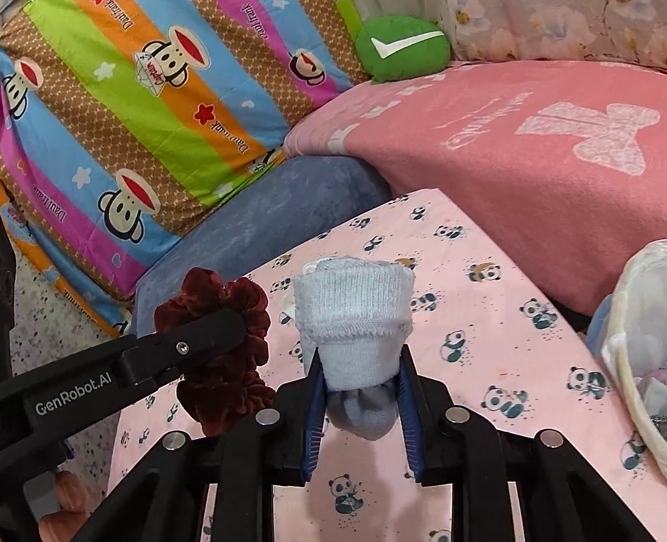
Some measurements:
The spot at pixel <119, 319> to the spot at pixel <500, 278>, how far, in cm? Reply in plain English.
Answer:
As the crow flies, the spot at pixel <119, 319> to the spot at pixel <500, 278> is 108.7 cm.
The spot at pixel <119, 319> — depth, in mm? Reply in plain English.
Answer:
The distance between the lens and the spot at pixel <119, 319> is 872 mm.
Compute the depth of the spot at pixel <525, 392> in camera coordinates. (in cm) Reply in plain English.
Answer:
In camera coordinates, the spot at pixel <525, 392> has a depth of 19.3 cm.
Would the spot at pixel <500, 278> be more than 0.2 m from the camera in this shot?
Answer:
yes
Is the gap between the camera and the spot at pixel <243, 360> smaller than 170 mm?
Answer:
yes
